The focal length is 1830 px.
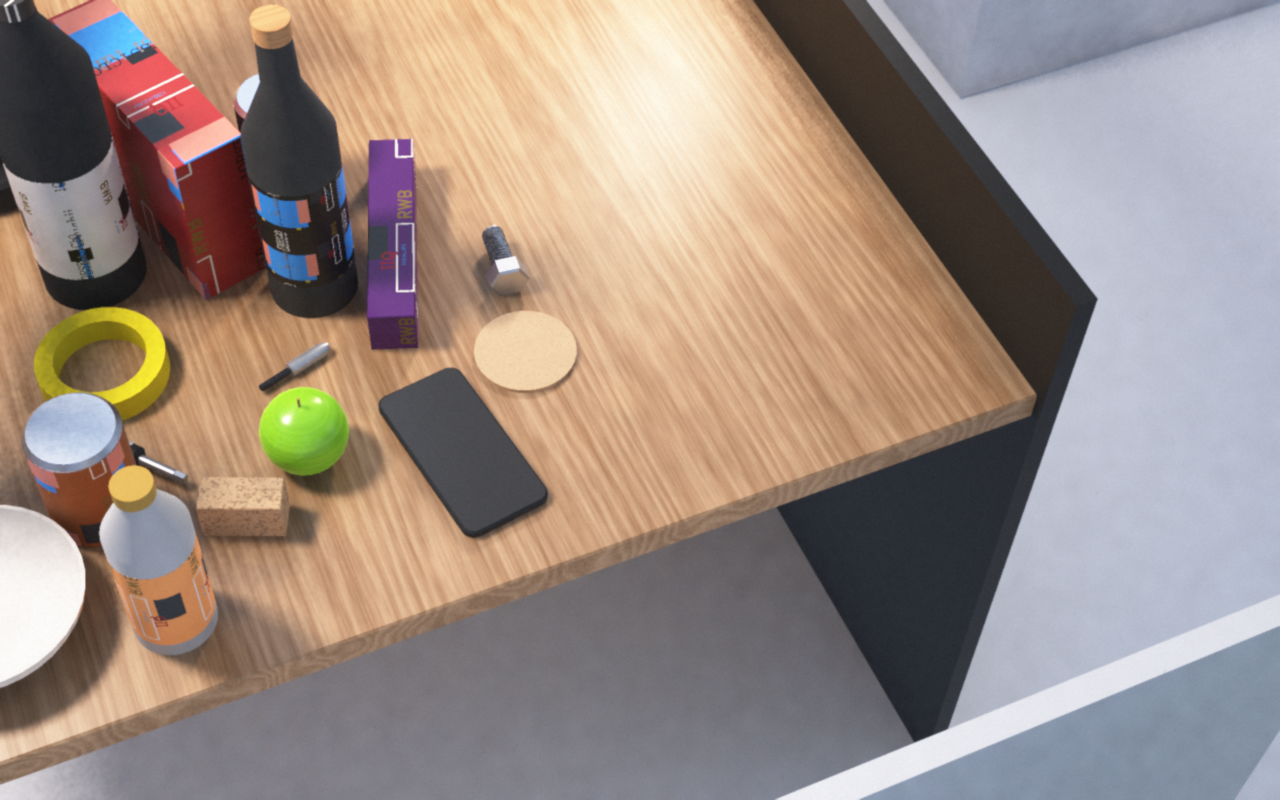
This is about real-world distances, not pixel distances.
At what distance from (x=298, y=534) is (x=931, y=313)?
1.894ft

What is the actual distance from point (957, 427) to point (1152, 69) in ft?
4.756

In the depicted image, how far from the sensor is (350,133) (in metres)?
1.717

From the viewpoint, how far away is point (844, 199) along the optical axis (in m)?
1.684

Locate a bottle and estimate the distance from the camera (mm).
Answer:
(296, 179), 1445 mm

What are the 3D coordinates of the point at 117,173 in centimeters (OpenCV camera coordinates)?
(-42.9, -18.6, 150.2)

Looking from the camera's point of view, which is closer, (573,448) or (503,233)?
(573,448)

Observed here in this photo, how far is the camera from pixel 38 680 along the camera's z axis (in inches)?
53.41

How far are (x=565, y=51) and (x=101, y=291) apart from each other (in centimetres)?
51.6

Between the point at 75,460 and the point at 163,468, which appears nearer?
the point at 75,460

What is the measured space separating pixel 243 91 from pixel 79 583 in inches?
17.93

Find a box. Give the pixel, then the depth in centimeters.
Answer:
(392, 245), 157.4 centimeters

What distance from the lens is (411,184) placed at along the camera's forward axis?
1.619 metres

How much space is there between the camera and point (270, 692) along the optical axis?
6.861ft

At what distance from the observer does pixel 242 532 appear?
1435 mm

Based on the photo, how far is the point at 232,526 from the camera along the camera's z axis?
4.685 ft

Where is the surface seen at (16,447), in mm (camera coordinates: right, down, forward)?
(-506, 39, 1485)

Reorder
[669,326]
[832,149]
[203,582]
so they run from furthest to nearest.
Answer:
[832,149], [669,326], [203,582]

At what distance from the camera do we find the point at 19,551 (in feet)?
4.625
